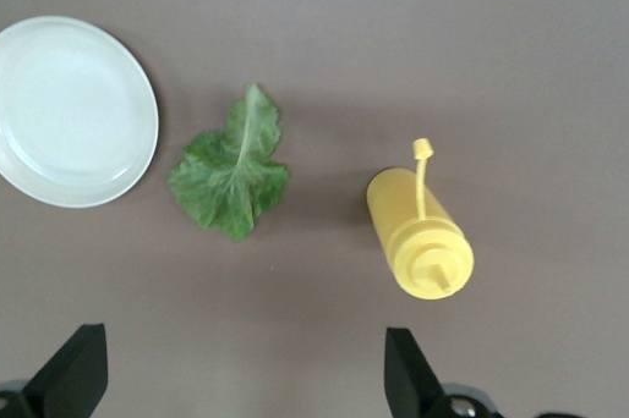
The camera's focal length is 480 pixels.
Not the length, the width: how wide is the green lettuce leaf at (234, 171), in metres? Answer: 0.144 metres
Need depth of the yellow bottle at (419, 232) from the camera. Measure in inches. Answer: 14.2 inches
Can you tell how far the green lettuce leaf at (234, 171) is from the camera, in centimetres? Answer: 50.2 centimetres
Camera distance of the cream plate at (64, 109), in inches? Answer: 19.9 inches
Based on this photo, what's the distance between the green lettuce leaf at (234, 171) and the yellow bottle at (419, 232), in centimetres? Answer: 21.4 centimetres
